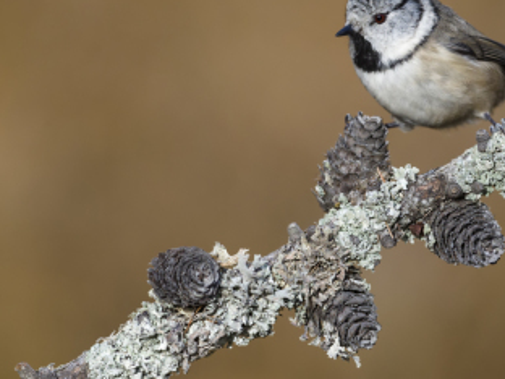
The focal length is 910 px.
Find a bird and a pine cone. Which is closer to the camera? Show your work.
Bird: at (423, 51), depth ≈ 34.4 cm
Pine cone: at (355, 161), depth ≈ 26.5 cm
Depths: 26.5 < 34.4
Closer to the camera: pine cone
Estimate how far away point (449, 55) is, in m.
0.345
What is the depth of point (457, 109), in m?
0.340
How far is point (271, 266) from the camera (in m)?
0.252
